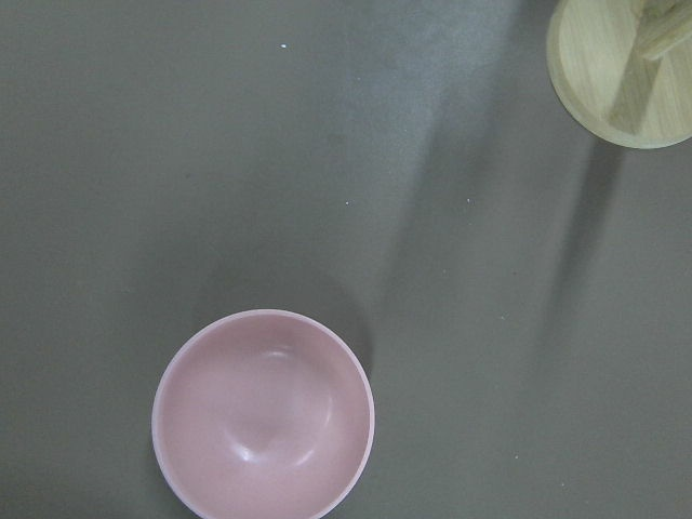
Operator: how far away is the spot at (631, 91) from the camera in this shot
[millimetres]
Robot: 381
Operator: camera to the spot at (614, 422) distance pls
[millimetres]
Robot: 374
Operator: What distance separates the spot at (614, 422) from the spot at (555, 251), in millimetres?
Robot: 135
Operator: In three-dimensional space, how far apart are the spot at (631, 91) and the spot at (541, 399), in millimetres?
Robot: 244
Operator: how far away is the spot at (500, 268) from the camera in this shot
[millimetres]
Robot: 377
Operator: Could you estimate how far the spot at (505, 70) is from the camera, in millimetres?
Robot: 388
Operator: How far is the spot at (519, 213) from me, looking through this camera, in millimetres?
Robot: 381
